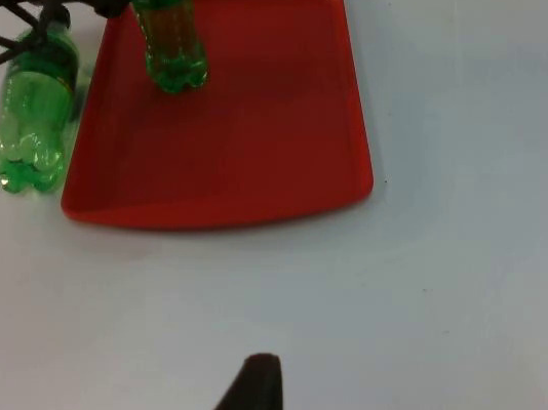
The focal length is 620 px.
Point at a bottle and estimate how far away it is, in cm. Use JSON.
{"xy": [177, 60], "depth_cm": 58.5}
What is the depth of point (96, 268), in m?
0.481
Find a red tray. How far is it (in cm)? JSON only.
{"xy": [263, 146], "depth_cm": 55.8}
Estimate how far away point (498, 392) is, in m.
0.404
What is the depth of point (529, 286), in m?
0.455
